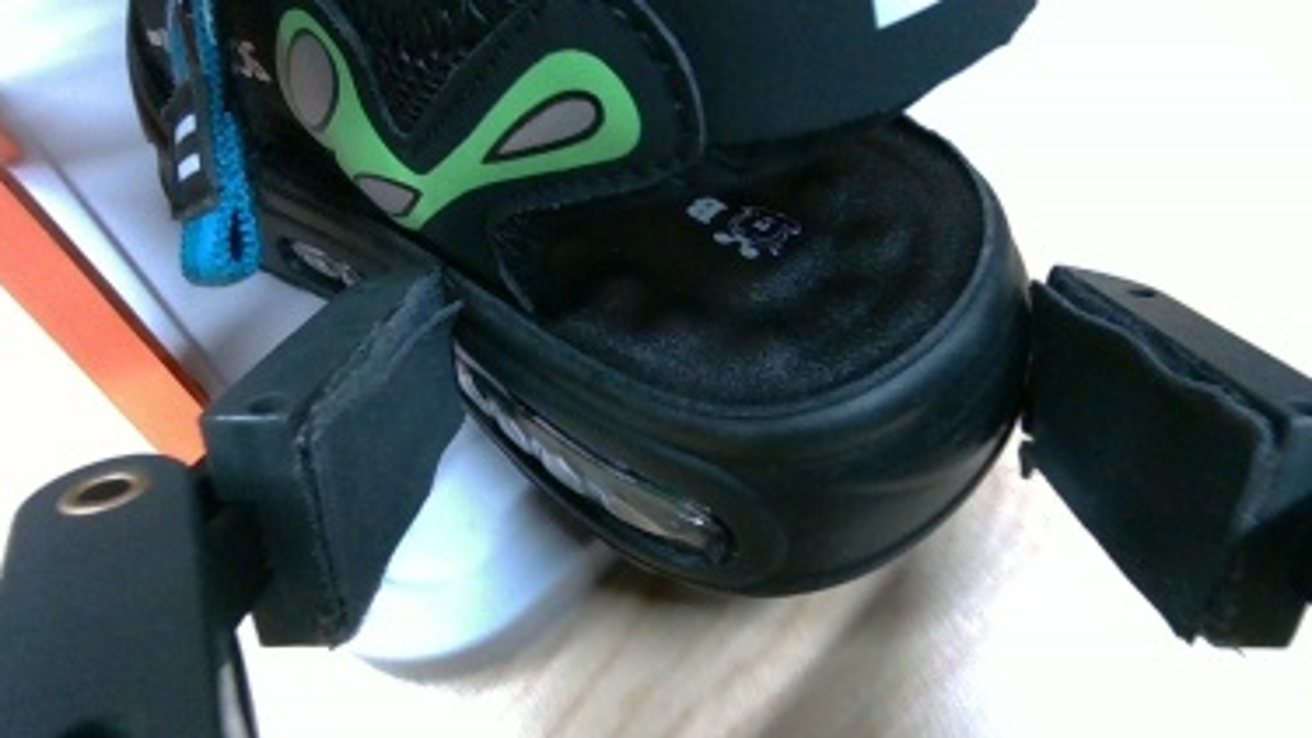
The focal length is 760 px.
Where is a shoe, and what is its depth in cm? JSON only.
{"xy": [568, 99], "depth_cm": 7.7}
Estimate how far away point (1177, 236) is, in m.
0.153
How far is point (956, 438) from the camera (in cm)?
8.4
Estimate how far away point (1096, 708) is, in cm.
10.5
